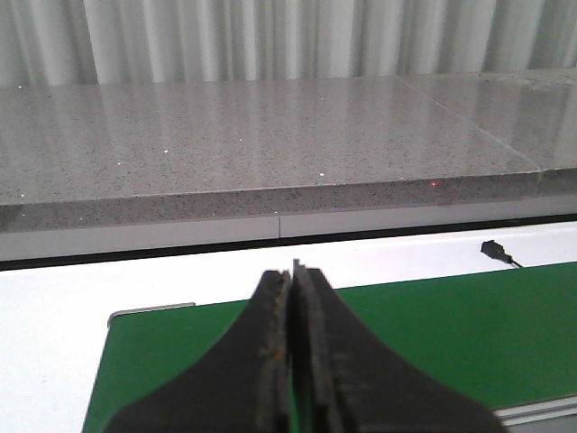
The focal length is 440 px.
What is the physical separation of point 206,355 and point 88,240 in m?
0.578

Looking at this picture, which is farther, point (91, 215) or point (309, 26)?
point (309, 26)

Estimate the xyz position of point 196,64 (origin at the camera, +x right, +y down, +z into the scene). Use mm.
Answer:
(-227, -320, 1080)

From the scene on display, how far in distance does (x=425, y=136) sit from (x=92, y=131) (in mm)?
583

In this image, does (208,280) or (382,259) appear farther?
(382,259)

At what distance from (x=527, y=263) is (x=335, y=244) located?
0.844ft

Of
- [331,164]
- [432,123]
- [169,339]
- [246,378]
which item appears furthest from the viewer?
[432,123]

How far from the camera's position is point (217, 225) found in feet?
1.999

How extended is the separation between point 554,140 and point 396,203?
32.8 centimetres

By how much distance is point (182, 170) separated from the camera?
2.086 feet

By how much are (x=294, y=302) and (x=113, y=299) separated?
47.8cm

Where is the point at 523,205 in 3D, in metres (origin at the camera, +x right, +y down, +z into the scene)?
(0.355, 0.014, 0.676)

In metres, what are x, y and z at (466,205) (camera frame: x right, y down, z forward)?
(0.263, 0.013, 0.658)

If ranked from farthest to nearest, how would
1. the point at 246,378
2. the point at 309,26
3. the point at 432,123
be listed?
1. the point at 309,26
2. the point at 432,123
3. the point at 246,378

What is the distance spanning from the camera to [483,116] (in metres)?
0.853

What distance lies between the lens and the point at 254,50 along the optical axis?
1.061 m

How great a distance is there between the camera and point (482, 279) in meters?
0.457

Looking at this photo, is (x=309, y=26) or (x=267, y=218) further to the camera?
(x=309, y=26)

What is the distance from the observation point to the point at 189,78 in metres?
1.094

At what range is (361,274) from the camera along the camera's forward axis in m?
0.576

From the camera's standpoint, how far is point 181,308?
0.420 meters

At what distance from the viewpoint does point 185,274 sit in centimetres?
57.7

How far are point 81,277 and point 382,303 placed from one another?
387mm
